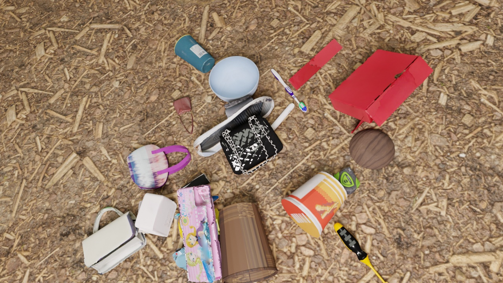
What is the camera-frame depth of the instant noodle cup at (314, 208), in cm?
89.3
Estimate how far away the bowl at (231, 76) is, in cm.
108.8
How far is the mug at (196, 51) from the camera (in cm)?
115.7
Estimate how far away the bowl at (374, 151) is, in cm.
96.6
